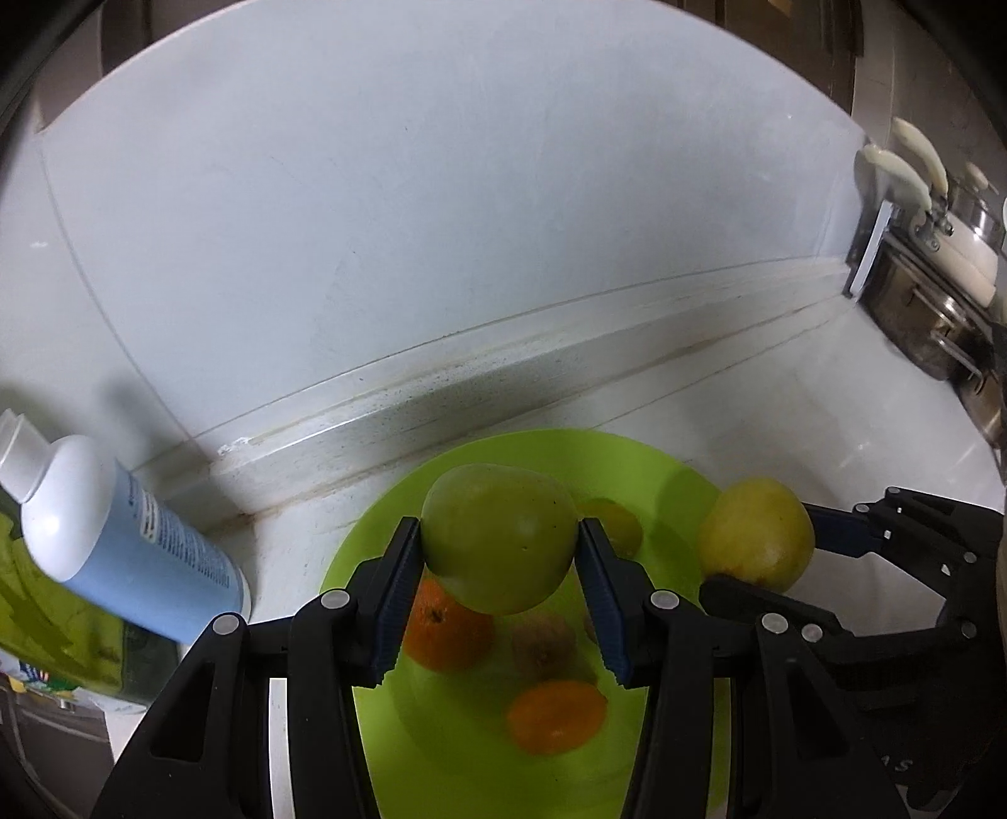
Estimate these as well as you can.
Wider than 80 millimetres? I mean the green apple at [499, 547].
No
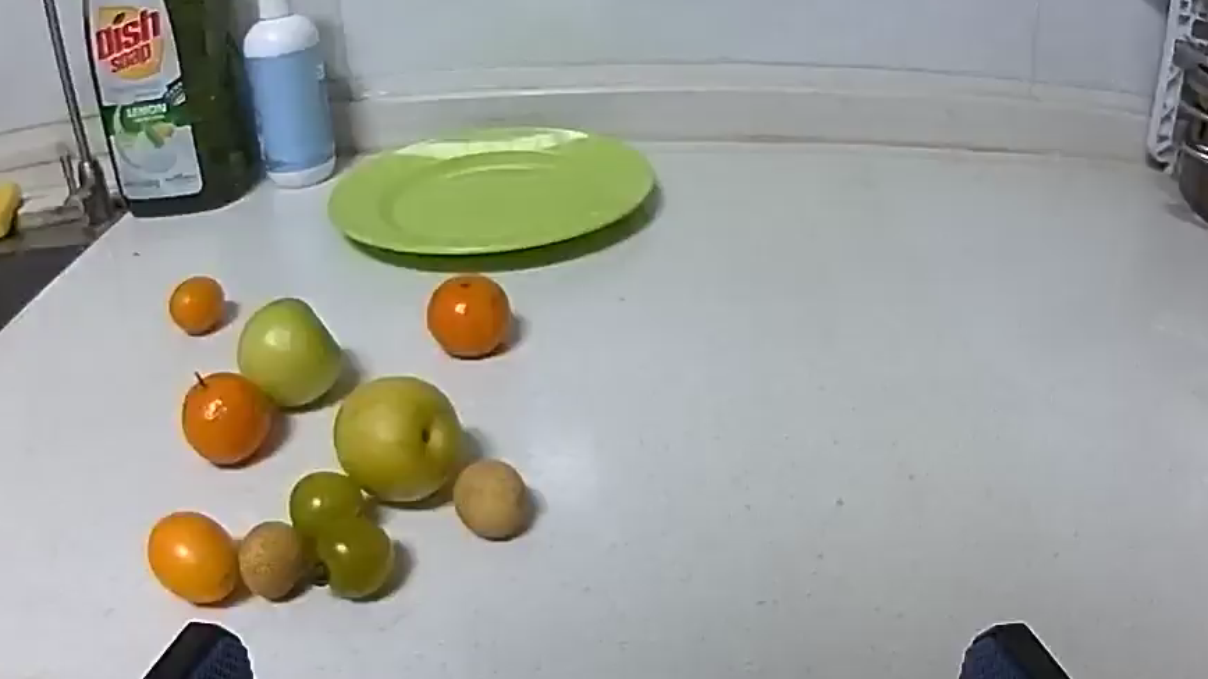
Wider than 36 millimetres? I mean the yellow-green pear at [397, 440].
Yes
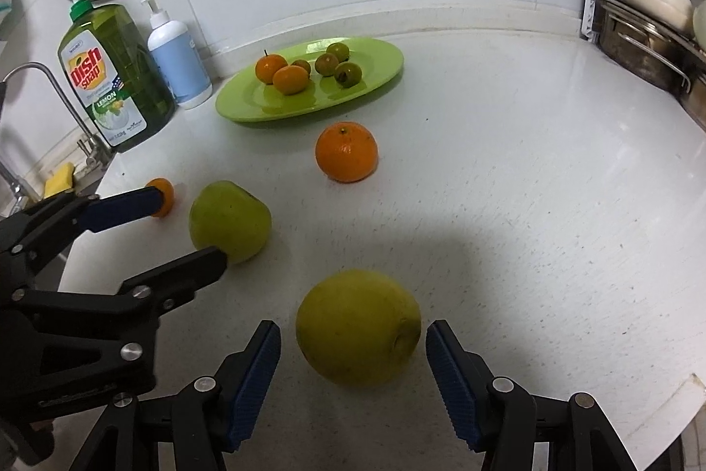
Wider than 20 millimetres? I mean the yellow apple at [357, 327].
Yes
